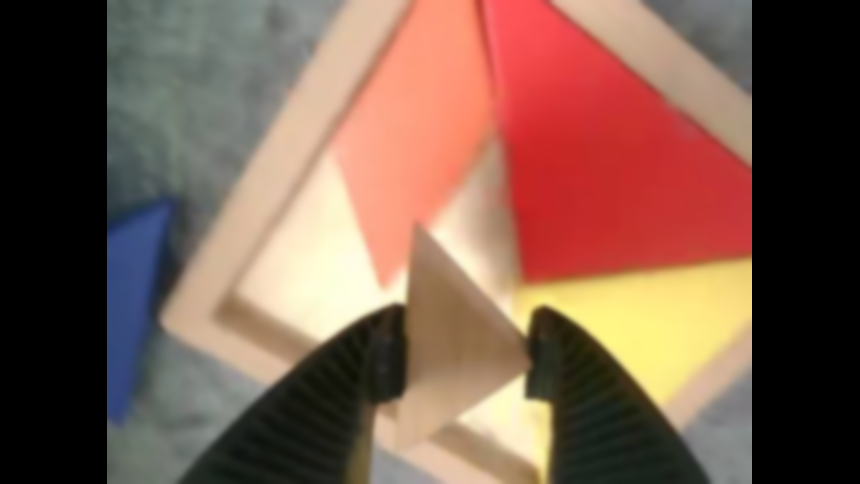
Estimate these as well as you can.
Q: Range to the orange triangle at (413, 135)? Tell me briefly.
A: 135 millimeters.
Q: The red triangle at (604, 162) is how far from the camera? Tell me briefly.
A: Maybe 130 millimeters.
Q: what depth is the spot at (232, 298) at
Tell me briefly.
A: Estimated at 159 millimeters.
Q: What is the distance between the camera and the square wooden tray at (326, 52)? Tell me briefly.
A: Roughly 128 millimeters.
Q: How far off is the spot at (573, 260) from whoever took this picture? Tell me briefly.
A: About 140 millimeters.
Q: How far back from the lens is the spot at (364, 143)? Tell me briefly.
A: Depth: 137 millimeters.
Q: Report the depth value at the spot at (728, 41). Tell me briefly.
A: About 124 millimeters from the camera.
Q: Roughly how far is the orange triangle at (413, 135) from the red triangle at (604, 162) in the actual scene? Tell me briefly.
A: Close to 42 millimeters.
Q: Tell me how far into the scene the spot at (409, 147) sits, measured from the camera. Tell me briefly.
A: The camera is 136 millimeters from the spot at (409, 147).
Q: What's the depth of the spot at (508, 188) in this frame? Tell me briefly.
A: 139 millimeters or so.
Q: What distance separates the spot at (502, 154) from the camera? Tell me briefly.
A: Close to 135 millimeters.
